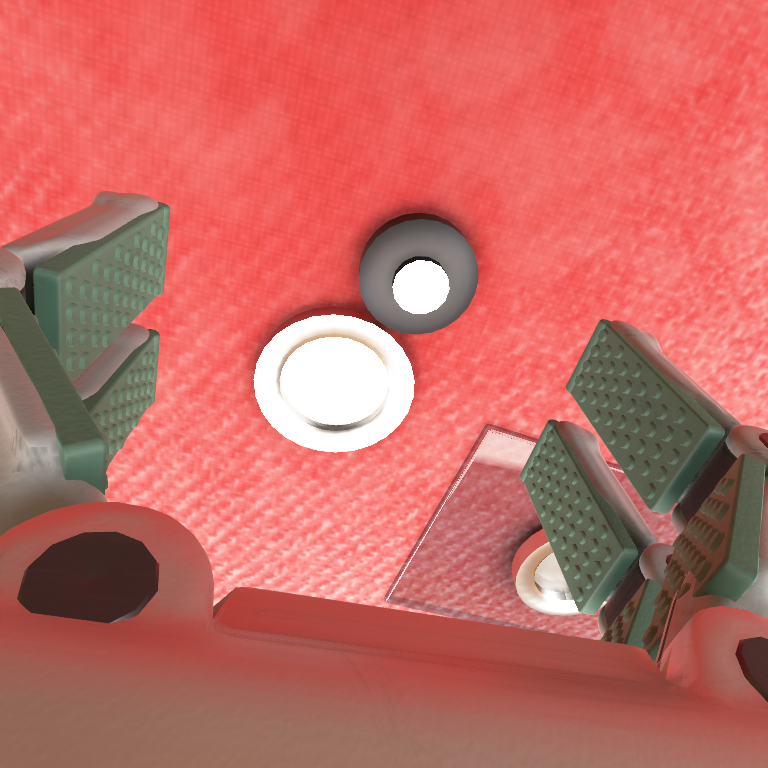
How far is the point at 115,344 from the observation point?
11.6 centimetres

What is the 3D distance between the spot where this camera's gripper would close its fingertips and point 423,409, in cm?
25.3

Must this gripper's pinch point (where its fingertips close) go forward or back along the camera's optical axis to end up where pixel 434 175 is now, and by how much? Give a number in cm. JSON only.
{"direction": "forward", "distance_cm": 17.1}

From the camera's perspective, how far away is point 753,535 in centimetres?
6.6

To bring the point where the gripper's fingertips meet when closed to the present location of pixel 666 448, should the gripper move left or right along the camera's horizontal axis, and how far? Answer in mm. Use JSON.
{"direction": "right", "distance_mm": 55}

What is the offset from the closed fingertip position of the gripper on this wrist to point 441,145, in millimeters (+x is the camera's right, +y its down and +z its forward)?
(34, -126, 164)

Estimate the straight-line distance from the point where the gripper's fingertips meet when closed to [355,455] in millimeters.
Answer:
275

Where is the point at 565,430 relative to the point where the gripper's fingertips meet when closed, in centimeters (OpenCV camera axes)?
(5.0, 1.5, 1.0)

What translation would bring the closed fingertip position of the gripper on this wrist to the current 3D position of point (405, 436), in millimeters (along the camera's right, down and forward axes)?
(18, 41, 261)

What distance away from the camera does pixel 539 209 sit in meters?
0.312

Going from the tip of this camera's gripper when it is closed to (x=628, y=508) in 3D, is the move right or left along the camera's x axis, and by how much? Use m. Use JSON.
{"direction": "right", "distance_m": 0.056}

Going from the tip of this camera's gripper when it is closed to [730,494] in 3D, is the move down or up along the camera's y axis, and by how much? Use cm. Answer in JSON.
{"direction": "down", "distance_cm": 1.9}

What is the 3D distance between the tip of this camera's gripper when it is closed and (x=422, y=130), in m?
0.208

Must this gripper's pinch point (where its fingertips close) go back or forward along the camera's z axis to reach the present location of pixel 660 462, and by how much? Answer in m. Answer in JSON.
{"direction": "back", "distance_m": 0.028}

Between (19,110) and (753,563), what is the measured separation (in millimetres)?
352

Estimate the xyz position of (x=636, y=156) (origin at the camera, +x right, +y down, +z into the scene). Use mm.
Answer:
(140, -126, 300)

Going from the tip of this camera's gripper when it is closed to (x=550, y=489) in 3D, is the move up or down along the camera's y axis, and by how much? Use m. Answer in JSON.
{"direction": "down", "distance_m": 0.030}

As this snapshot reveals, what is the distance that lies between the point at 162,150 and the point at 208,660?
12.26 inches

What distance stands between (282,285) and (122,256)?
0.788 ft

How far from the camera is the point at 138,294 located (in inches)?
4.23
